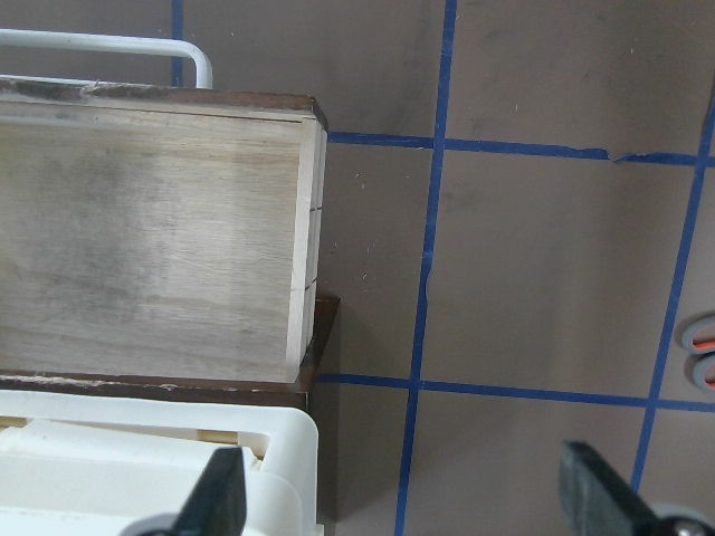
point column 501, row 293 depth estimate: 50.3 centimetres
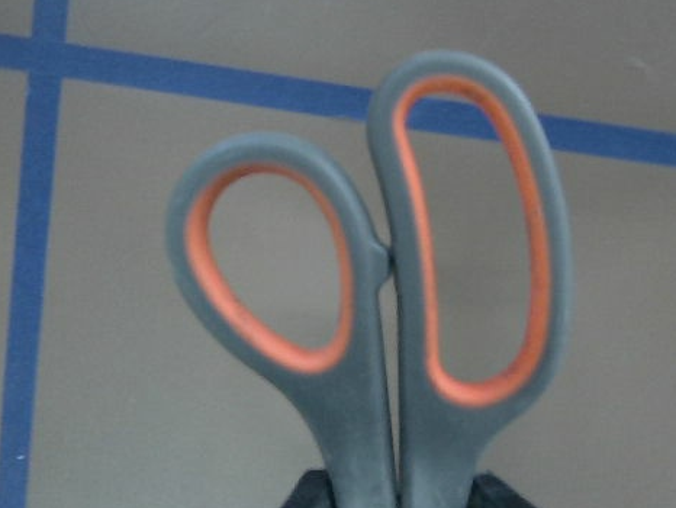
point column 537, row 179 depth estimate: 17.6 centimetres
